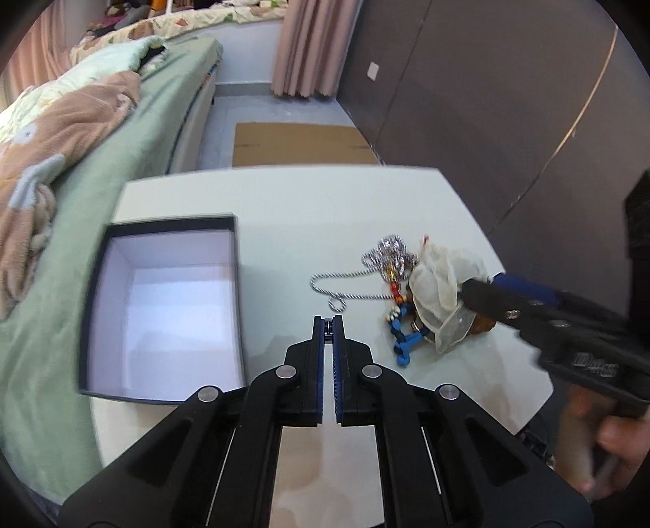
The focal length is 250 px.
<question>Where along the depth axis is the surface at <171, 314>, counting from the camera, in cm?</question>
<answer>About 16.4 centimetres.</answer>
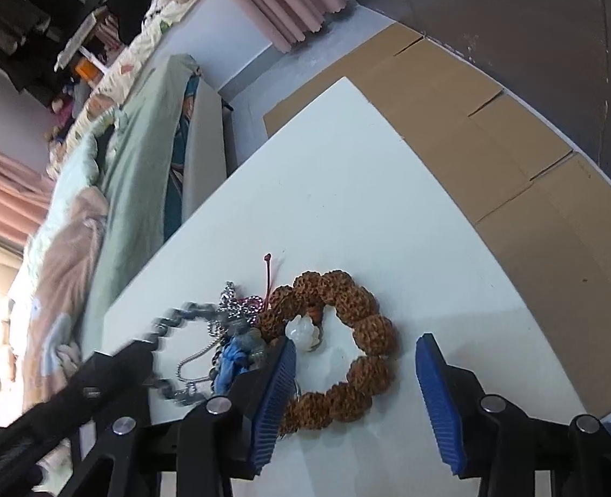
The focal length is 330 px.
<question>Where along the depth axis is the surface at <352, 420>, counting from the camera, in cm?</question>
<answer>About 13.6 centimetres.</answer>
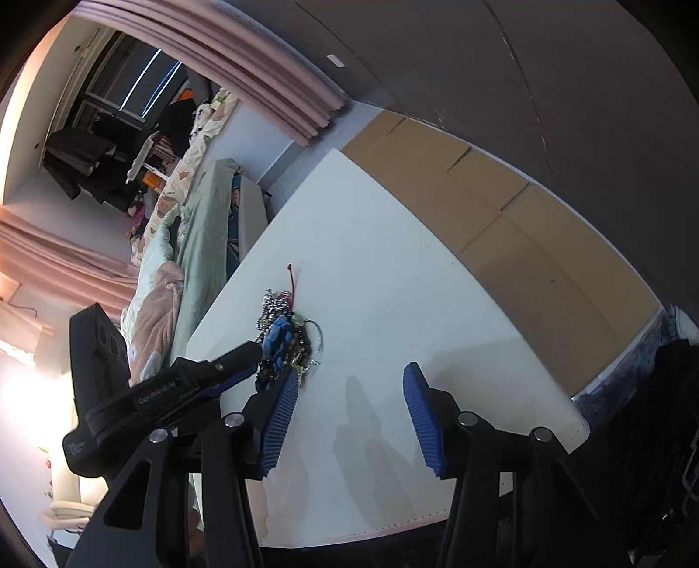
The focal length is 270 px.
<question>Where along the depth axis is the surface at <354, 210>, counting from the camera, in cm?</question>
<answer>About 23.1 centimetres.</answer>
